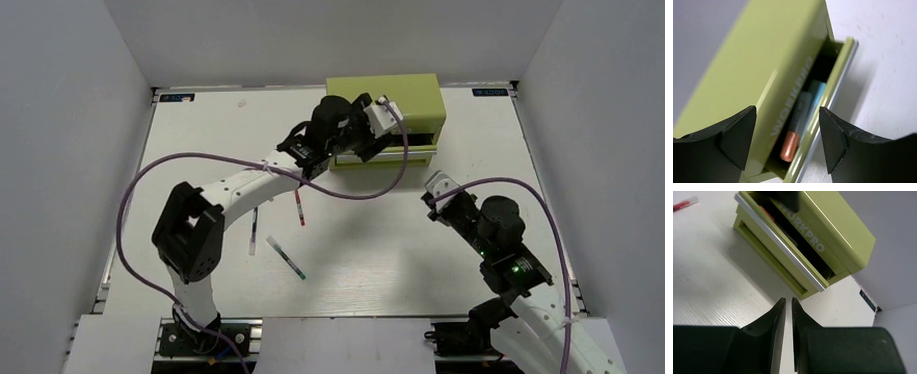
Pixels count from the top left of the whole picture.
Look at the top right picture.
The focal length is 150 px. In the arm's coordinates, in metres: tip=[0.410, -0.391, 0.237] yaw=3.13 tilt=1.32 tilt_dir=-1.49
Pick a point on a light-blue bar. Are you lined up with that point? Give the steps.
Light-blue bar: pixel (817, 93)
Going straight down, the gripper lands at: (808, 124)
Offset right in the image ≈ 0.009 m
Offset up in the image ≈ 0.062 m
Image right, in the arm's axes = (cos(yaw), sin(yaw)) = (cos(3.13), sin(3.13)) = (-1.000, 0.012)
Image up, in the arm's axes = (-sin(yaw), cos(yaw)) = (-0.012, -1.000)
Move = offset right × image right + offset up × image up = 0.009 × (-1.000, 0.012) + 0.062 × (-0.012, -1.000) = (-0.010, -0.062) m
Goal = tip + move = (0.410, -0.391) + (-0.010, -0.062) = (0.400, -0.453) m
Length of the move = √((-0.010)² + (-0.062)²) = 0.063 m
Lined up (within 0.02 m)? 0.063 ≥ 0.02, so no
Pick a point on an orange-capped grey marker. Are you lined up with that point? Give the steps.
Orange-capped grey marker: pixel (794, 129)
Going straight down, the gripper lands at: (808, 124)
Offset right in the image ≈ -0.031 m
Offset up in the image ≈ 0.000 m
Image right, in the arm's axes = (cos(yaw), sin(yaw)) = (cos(3.13), sin(3.13)) = (-1.000, 0.012)
Image up, in the arm's axes = (-sin(yaw), cos(yaw)) = (-0.012, -1.000)
Move = offset right × image right + offset up × image up = -0.031 × (-1.000, 0.012) + 0.000 × (-0.012, -1.000) = (0.031, 0.000) m
Goal = tip + move = (0.410, -0.391) + (0.031, 0.000) = (0.441, -0.391) m
Length of the move = √(0.031² + 0.000²) = 0.031 m
Lined up (within 0.02 m)? 0.031 ≥ 0.02, so no
